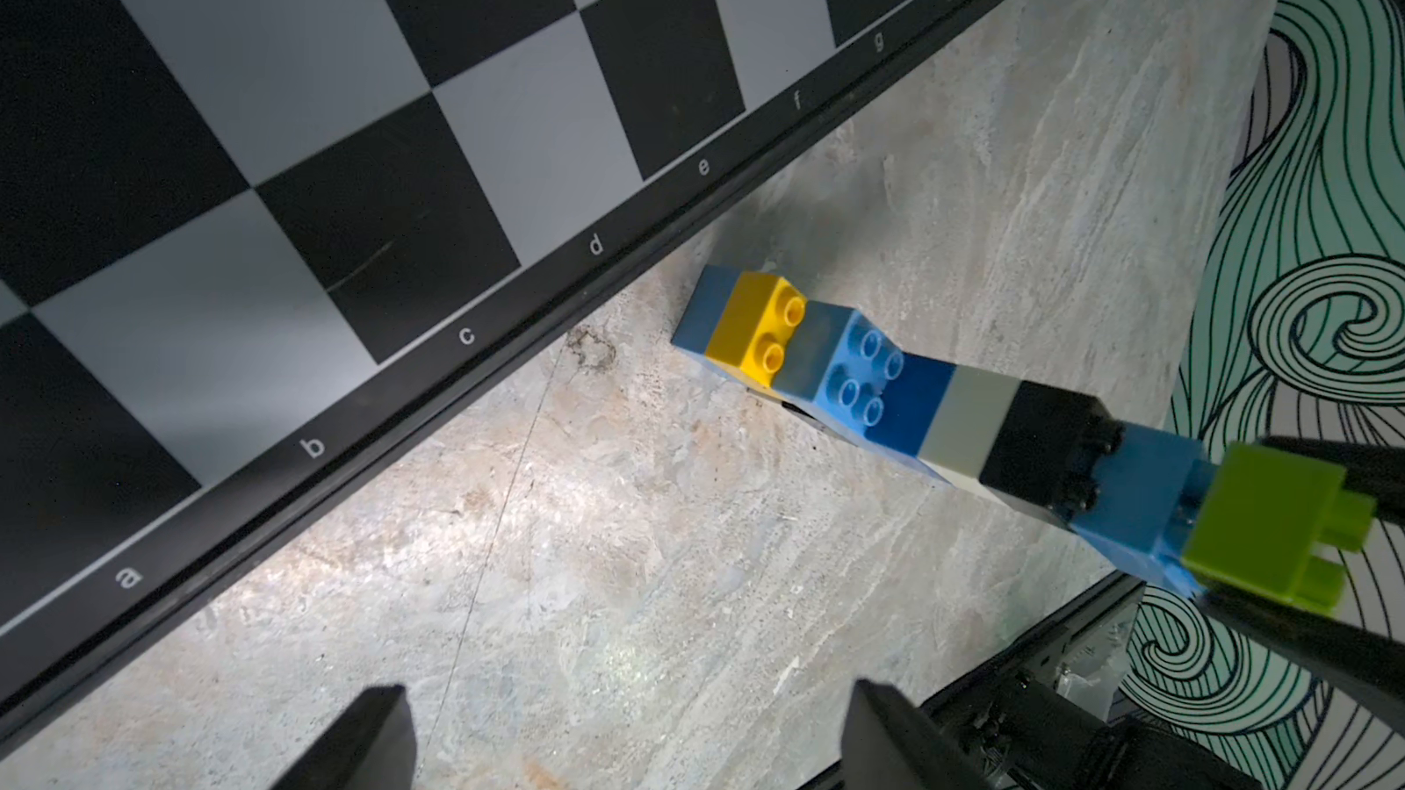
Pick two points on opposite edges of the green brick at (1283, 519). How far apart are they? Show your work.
Actual span ~ 3.5 cm
Edges: (1259, 595), (1303, 457)
Span in the image = sqrt((1303 - 1259)**2 + (595 - 457)**2) = 145 px
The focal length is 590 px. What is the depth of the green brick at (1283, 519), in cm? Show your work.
Distance = focal length * actual span / span in the image = 590 * 3.5 / 145 = 14.2 cm
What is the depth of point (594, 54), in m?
0.140
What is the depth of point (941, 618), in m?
0.394
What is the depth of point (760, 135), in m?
0.171
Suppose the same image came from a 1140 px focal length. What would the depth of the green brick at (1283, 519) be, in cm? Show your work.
Distance = focal length * actual span / span in the image = 1140 * 3.5 / 145 = 27.5 cm
